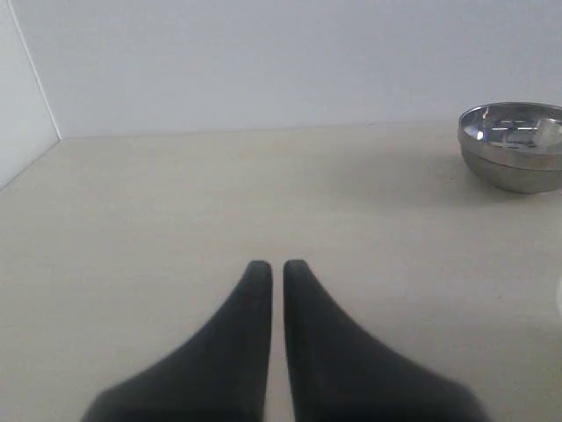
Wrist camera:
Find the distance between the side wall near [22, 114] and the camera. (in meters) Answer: Its depth is about 0.659 m.
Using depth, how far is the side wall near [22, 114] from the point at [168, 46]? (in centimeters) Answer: Close to 24.4 cm.
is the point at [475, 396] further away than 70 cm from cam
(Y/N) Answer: N
